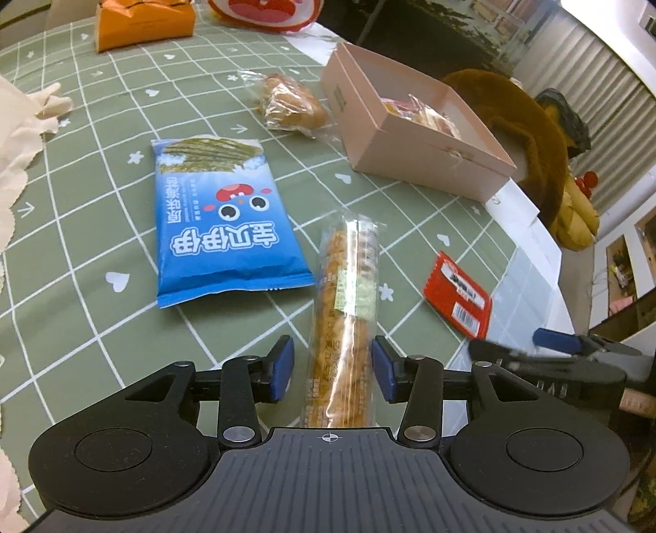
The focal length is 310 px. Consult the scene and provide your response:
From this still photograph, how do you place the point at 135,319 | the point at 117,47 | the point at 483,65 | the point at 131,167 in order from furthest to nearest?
the point at 483,65
the point at 117,47
the point at 131,167
the point at 135,319

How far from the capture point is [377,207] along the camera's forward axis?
26.5 cm

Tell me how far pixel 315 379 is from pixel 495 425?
0.092m

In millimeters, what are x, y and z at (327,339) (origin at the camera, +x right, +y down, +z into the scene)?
(0, 33, 146)

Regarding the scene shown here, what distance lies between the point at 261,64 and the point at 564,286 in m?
2.811

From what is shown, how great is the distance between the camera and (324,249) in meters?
0.189

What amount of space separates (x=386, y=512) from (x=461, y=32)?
2337 millimetres

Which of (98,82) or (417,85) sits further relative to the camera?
(417,85)

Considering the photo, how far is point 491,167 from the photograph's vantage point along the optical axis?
0.991 ft

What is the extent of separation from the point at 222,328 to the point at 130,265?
0.070 metres

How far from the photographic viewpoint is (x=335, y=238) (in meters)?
0.185

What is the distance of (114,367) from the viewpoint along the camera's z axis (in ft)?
0.415

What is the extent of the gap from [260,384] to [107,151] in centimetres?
22.9

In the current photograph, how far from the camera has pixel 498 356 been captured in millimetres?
190

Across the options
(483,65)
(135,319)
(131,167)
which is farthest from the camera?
(483,65)

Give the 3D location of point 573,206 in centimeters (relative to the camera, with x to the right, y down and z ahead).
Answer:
(169.3, -45.0, 158.5)

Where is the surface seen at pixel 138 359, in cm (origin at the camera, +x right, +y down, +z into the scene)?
(-9.9, 4.6, 13.4)

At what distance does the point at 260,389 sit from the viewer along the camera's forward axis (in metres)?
0.092

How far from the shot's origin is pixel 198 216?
0.174 meters

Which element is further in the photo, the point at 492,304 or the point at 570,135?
the point at 570,135

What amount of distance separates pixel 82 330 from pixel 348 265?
0.157 m

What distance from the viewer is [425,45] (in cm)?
162.8

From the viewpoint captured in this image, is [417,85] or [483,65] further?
[483,65]
